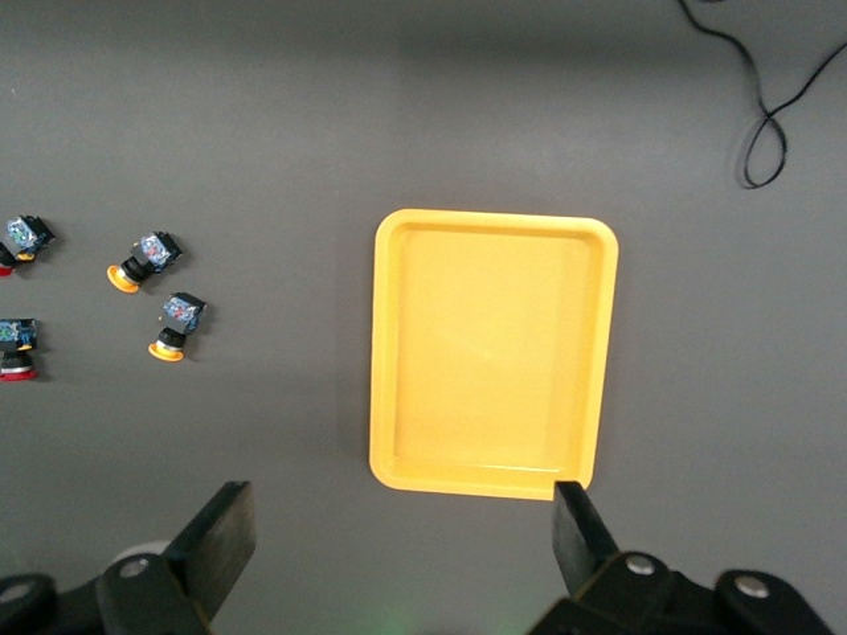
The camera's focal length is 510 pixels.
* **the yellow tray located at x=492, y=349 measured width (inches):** 10.5
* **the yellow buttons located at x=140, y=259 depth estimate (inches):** 23.5
